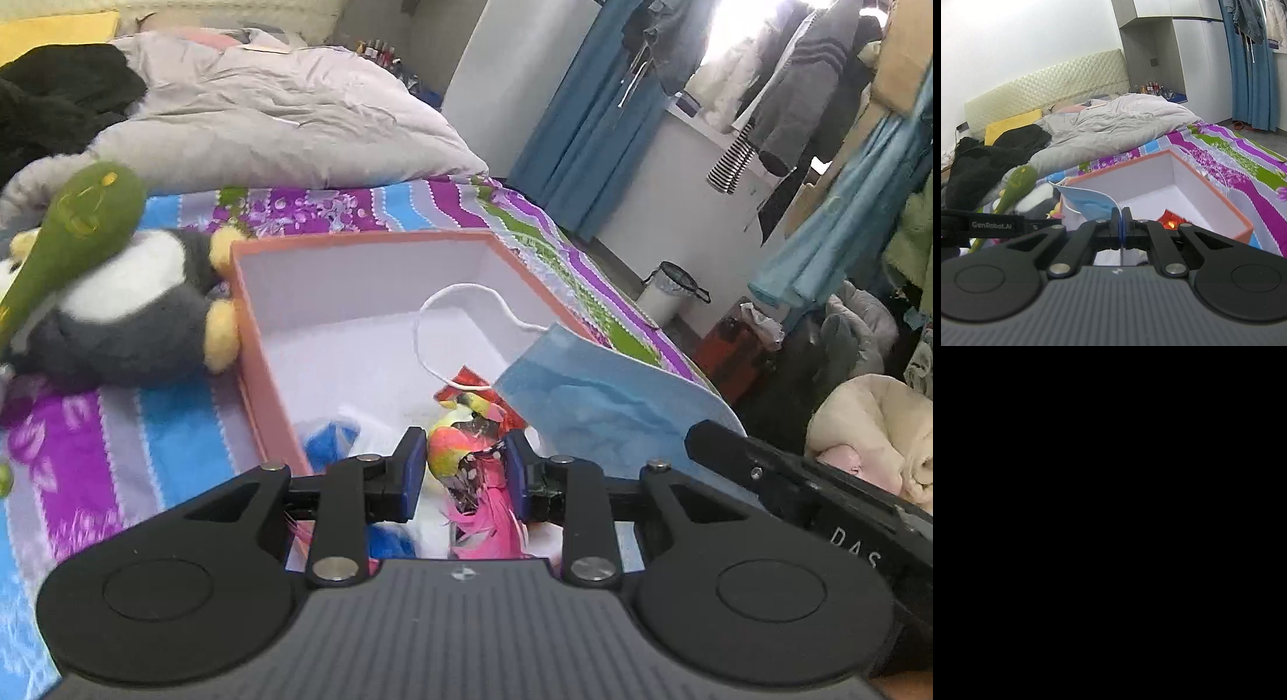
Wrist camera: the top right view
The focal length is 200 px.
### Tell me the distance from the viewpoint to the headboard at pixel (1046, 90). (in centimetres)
The headboard at pixel (1046, 90) sits about 180 cm away.

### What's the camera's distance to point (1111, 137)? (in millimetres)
828 mm or so.

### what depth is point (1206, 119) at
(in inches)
Around 78 in.

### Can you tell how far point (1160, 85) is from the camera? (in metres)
2.08 m or so.

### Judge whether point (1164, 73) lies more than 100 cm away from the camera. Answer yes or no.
yes

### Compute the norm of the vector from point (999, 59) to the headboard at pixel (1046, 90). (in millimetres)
Roughly 671 mm in a straight line.

